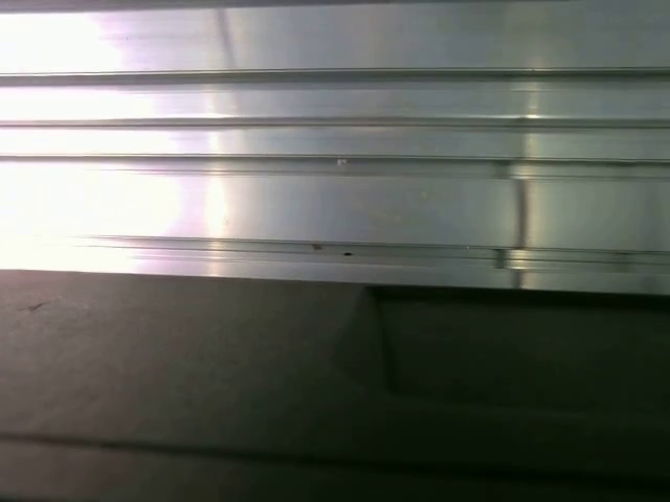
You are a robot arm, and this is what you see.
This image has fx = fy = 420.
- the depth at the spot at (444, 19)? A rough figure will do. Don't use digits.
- seven inches
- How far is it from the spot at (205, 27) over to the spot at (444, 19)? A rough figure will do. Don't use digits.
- four inches
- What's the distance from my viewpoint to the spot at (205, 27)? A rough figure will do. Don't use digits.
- seven inches
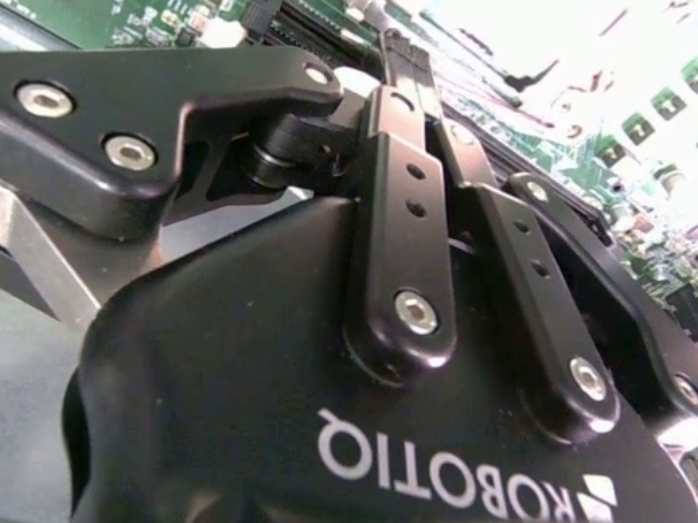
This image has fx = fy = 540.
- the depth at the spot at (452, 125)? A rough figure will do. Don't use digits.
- six inches
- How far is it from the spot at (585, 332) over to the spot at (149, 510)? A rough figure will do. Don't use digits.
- three inches
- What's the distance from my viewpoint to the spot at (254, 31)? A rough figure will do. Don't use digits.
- five inches
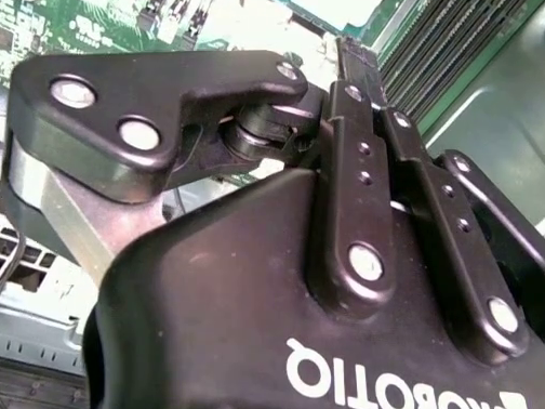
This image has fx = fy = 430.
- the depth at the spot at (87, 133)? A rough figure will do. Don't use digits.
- three inches
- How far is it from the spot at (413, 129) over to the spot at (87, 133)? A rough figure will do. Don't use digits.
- four inches
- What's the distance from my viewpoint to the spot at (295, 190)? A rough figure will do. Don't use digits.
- four inches
